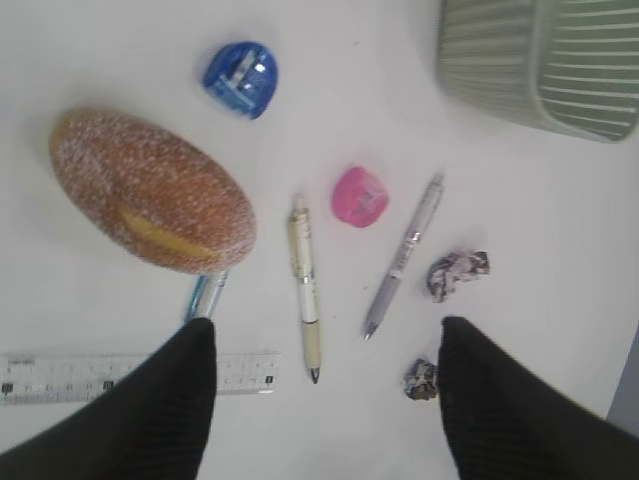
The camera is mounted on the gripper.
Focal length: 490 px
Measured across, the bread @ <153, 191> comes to 5.6 cm.
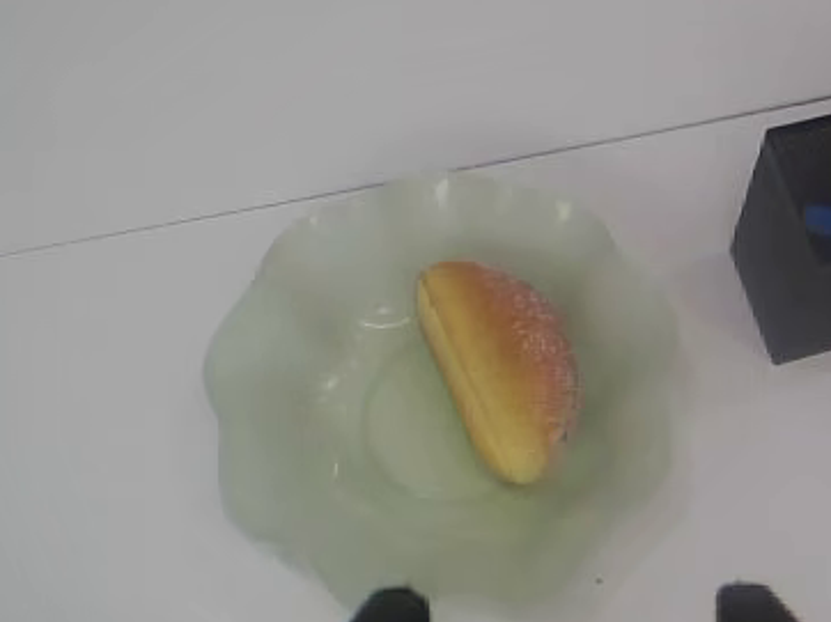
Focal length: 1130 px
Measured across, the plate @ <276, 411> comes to 21.0 cm.
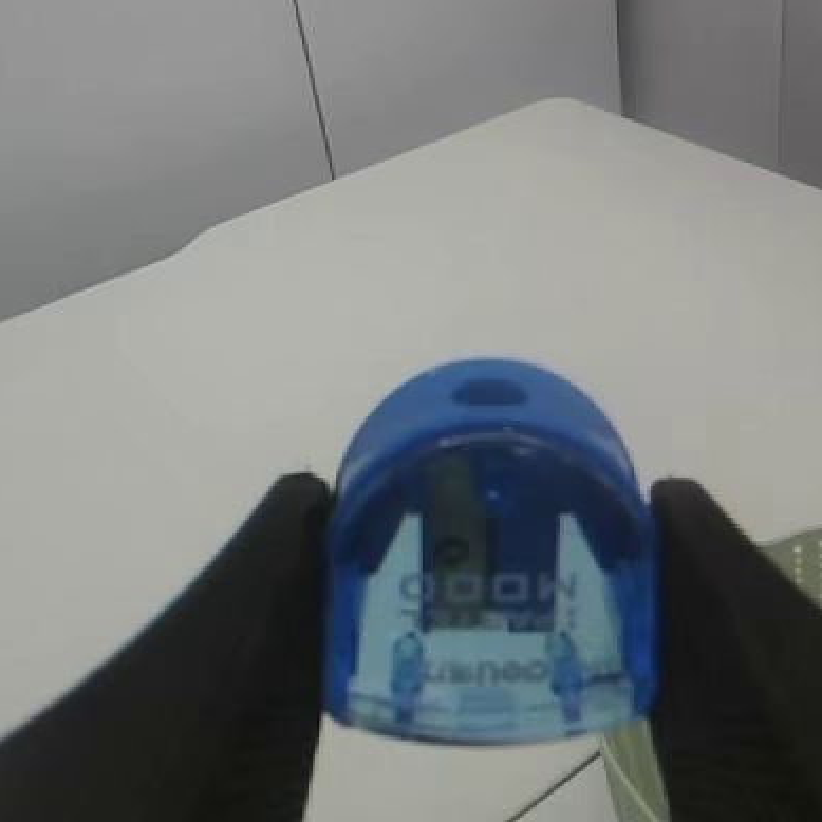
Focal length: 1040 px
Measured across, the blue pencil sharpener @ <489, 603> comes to 3.4 cm.
